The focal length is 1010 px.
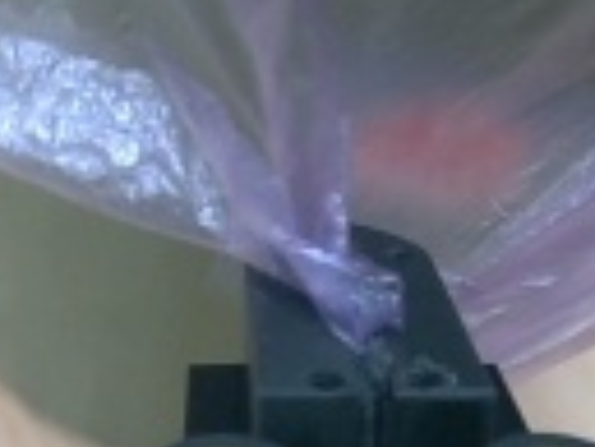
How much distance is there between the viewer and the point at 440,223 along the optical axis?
0.136 m

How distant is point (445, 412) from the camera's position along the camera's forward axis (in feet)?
0.258

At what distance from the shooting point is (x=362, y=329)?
3.56 inches

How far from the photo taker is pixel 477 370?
8.2cm

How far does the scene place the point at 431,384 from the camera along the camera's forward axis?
0.265 feet

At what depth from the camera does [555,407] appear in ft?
0.812

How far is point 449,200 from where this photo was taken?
13.5cm

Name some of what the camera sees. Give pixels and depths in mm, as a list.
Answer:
- bag (329,269): 103 mm
